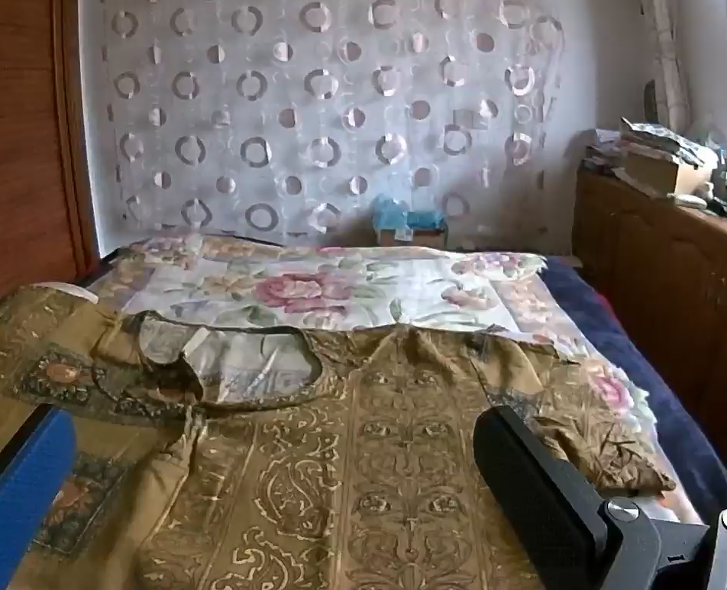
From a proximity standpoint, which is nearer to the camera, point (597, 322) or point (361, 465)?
point (361, 465)

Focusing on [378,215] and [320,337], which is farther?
[378,215]

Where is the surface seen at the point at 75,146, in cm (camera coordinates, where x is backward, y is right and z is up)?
(-121.0, -85.5, 45.5)

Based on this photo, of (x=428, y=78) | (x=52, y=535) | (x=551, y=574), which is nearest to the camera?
(x=551, y=574)

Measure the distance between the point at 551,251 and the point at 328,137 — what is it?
1.223 metres

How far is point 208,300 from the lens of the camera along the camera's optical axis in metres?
1.114

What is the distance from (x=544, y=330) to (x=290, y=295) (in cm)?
62.4

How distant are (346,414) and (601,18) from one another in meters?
2.414

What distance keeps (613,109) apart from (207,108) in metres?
1.985

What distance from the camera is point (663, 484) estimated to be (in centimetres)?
24.9

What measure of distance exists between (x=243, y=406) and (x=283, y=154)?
1929 millimetres

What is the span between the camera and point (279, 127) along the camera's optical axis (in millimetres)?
2051

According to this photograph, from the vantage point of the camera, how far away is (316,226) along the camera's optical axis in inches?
87.39

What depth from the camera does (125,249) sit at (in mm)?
1402

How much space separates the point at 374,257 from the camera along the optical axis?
148.2cm

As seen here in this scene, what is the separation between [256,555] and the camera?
8.41 inches

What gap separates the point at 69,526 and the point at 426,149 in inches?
83.37

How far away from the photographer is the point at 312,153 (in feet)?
6.897

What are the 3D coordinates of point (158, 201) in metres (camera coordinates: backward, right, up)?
(-2.149, -0.989, 0.461)

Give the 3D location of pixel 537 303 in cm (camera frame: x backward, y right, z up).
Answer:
(-120.4, 46.0, -2.4)

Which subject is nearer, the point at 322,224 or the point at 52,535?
the point at 52,535

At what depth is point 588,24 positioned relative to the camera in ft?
6.157

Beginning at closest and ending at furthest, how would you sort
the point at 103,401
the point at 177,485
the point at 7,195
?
1. the point at 177,485
2. the point at 103,401
3. the point at 7,195
